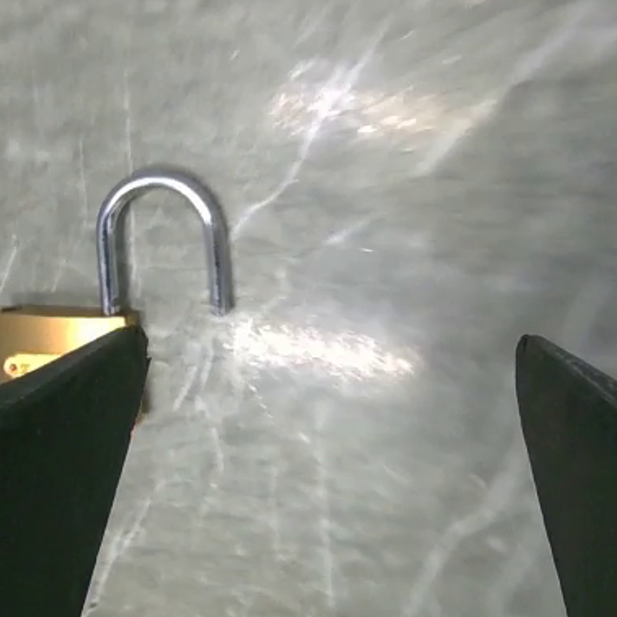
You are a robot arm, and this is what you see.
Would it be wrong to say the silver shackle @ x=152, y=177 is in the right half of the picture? yes
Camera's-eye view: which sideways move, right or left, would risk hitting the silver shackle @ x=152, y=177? left
